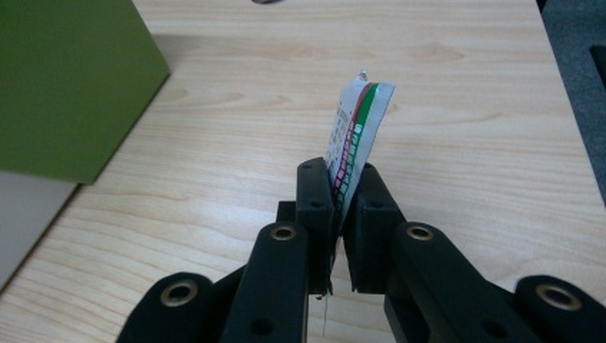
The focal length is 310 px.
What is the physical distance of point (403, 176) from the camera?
18.3 centimetres

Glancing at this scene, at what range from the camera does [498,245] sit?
153 millimetres

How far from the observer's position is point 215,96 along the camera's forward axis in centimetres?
24.8

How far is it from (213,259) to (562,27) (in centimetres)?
151.2

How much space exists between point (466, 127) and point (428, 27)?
117 mm

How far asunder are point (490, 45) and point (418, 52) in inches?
2.18

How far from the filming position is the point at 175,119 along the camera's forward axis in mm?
238

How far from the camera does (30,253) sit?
7.27 inches

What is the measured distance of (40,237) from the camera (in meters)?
0.19

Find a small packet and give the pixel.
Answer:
(353,135)

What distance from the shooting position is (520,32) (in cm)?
24.5

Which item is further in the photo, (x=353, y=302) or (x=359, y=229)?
(x=353, y=302)

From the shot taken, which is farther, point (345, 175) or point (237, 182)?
point (237, 182)

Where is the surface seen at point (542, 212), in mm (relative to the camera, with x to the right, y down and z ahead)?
(124, 21, 160)

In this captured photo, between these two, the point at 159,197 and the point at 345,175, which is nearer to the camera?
the point at 345,175

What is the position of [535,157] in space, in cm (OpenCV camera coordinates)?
(13.5, -0.8, 17.9)

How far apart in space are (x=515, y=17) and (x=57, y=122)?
34.5cm

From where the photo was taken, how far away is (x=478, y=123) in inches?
7.81
